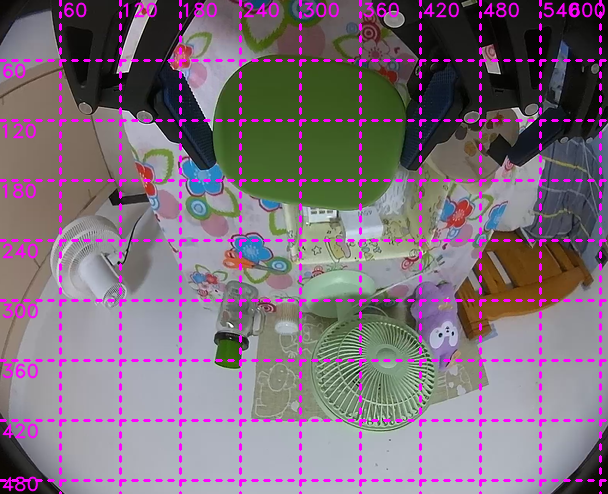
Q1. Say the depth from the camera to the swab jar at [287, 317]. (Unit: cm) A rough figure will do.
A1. 52 cm

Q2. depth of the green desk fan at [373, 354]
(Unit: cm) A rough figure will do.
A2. 32 cm

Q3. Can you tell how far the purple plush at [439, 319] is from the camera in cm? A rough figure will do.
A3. 47 cm

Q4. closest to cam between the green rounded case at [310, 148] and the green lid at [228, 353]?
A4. the green rounded case

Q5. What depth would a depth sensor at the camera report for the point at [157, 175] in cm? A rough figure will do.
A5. 33 cm

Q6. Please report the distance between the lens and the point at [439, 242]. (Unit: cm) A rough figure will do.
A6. 44 cm

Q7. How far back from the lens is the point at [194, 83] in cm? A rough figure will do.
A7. 24 cm

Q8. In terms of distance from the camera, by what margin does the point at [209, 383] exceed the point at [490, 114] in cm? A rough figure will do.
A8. 39 cm

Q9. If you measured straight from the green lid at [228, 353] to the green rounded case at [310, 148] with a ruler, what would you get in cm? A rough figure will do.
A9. 42 cm

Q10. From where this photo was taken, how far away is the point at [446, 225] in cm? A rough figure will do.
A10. 41 cm

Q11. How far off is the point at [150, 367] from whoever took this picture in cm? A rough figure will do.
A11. 49 cm

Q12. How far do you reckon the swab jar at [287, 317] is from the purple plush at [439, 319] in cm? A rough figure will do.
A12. 36 cm

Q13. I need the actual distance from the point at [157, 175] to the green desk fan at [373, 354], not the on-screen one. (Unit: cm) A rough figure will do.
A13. 45 cm

